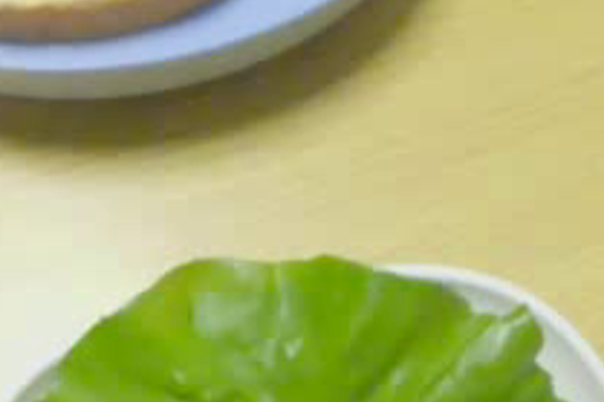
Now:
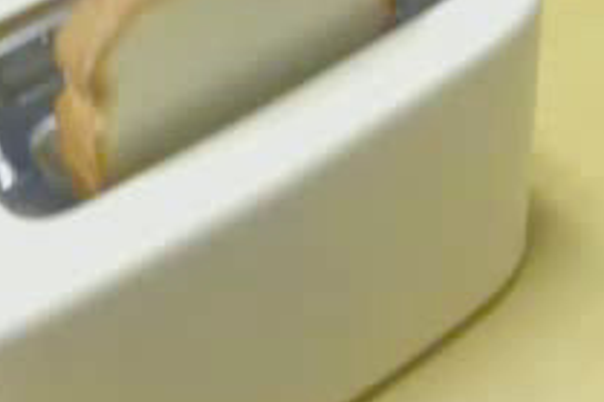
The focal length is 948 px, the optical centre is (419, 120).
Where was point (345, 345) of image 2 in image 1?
out of view
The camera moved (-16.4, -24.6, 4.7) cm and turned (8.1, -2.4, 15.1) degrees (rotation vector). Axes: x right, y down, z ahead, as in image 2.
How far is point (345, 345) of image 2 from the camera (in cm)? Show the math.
Match in image 1: out of view, so can't triangulate
Depth by eye ≈ 30.9 cm
